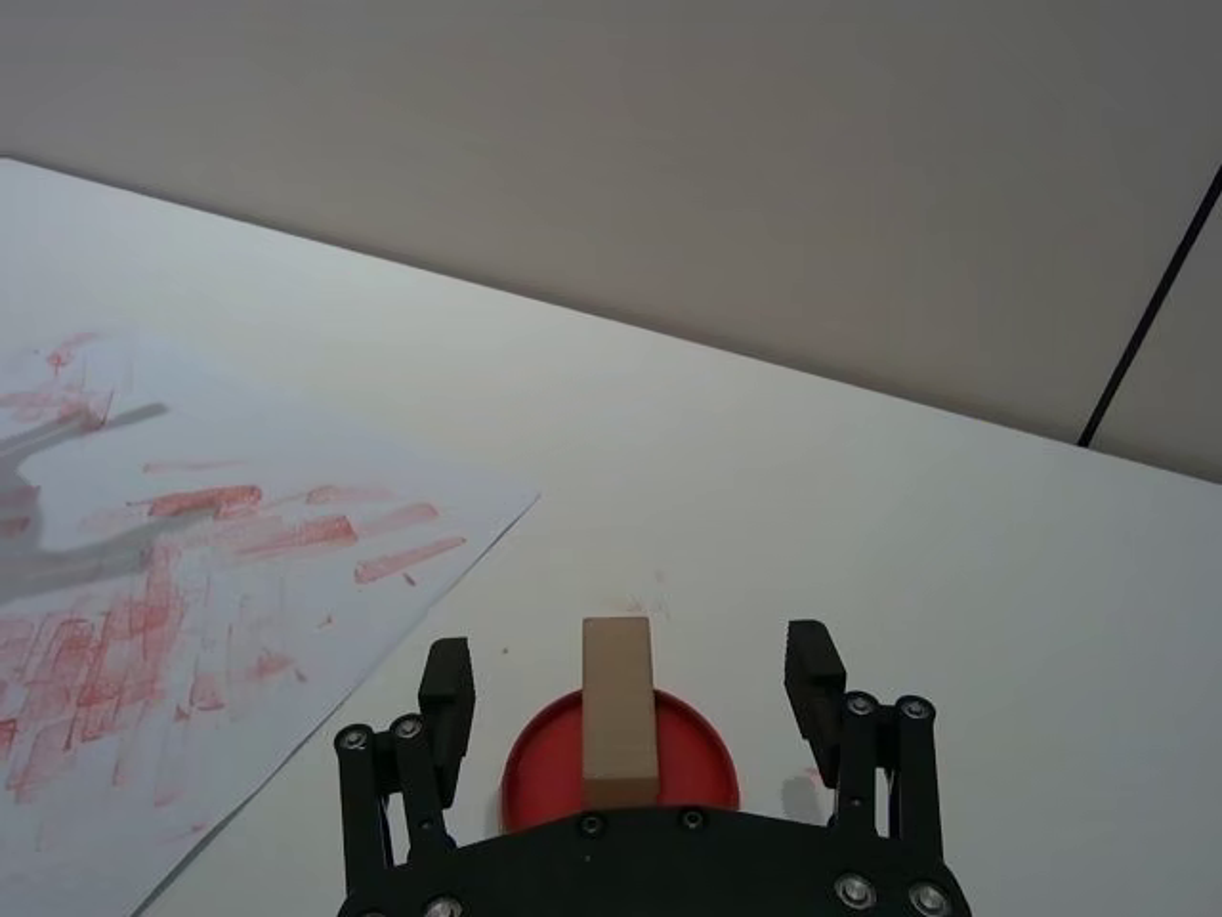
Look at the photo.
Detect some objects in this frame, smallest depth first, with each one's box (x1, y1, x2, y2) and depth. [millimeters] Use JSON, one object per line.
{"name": "red round dish", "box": [500, 692, 739, 831], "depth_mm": 201}
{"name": "white paper sheet", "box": [0, 334, 537, 917], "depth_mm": 276}

